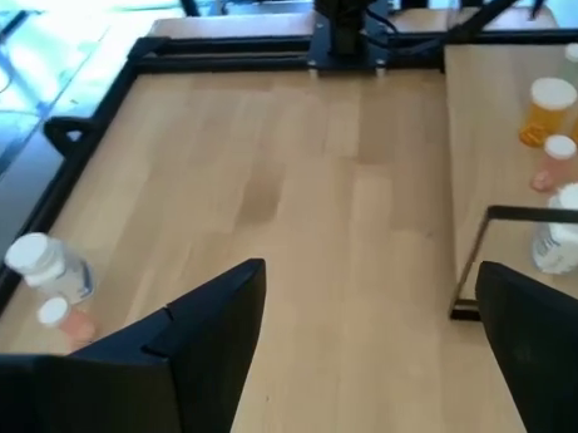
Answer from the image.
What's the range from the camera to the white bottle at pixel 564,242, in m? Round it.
0.34m
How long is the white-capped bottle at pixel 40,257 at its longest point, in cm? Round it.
9cm
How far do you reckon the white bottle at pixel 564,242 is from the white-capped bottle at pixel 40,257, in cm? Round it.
48cm
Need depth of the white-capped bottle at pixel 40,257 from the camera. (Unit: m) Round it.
0.39m
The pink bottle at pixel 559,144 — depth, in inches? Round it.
15in
